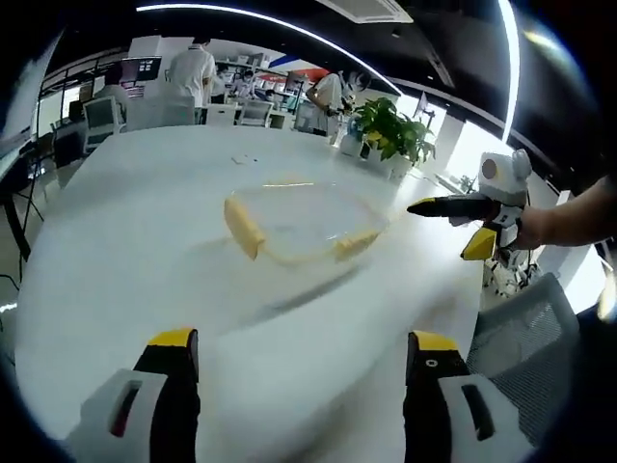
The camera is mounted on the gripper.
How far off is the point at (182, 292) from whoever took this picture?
That's 16.2 centimeters.
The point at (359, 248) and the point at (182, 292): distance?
17.5 centimeters or so.
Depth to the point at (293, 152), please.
The point at (293, 152) sits about 65.9 centimeters away.
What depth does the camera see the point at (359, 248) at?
About 19.4 centimeters from the camera.
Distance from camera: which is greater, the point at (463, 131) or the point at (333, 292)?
It's the point at (463, 131).
